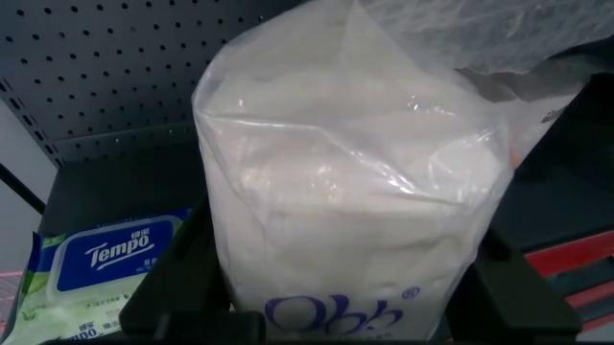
**Question:** Based on this photo, what's the distance between point (540, 237) and point (90, 24)? Answer in inches. Tell me briefly.
**Answer:** It comes to 24 inches.

**Question:** How far is it from point (126, 39) over to point (60, 295)? Answer in inches. Tell me briefly.
**Answer:** I'd say 11 inches.

**Question:** Of point (540, 237) and point (77, 286), which one is farther from the camera? Tell me briefly.
**Answer:** I'd go with point (540, 237).

**Question:** Report the point-to-point distance between point (24, 25) and point (77, 286). Answer in inches. Tell me briefly.
**Answer:** 12 inches

**Question:** Point (129, 88) or point (60, 295): which one is farther away from the camera? Tell me briefly.
**Answer:** Point (129, 88).

**Question:** Quick one: depth of point (24, 25)? Answer in inches. Tell me briefly.
**Answer:** It's 14 inches away.

**Question:** Estimate the camera's range to point (126, 39). Answer in inches. Tell me briefly.
**Answer:** It's roughly 15 inches from the lens.

